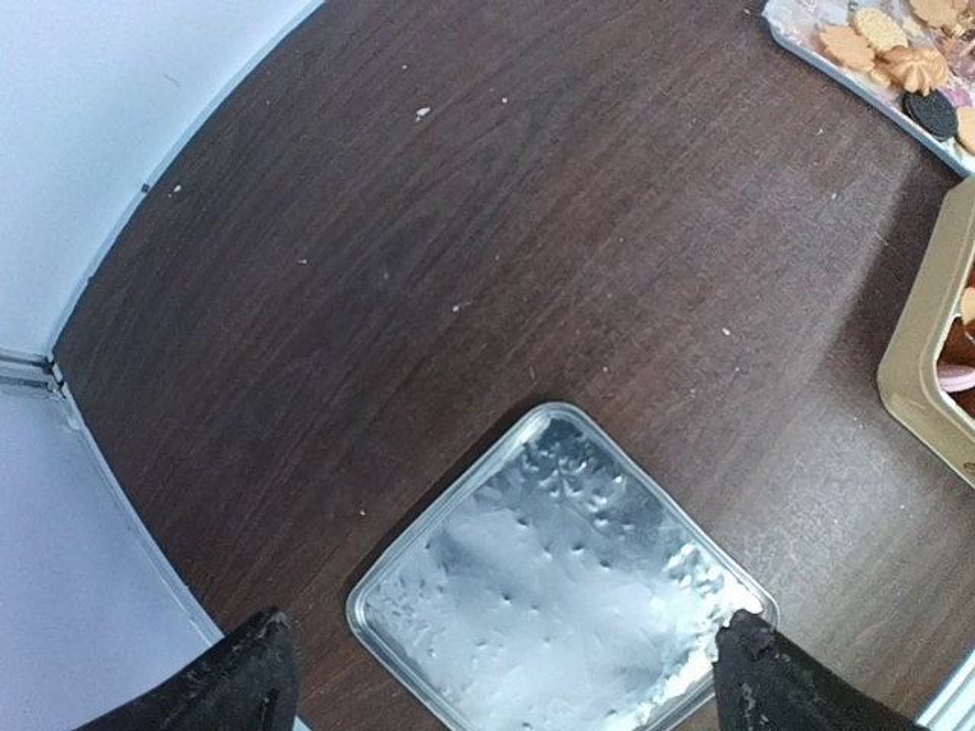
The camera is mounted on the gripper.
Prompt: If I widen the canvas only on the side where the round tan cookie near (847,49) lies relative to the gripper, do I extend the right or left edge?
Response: right

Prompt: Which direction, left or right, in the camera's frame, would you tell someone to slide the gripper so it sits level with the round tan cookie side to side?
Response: right

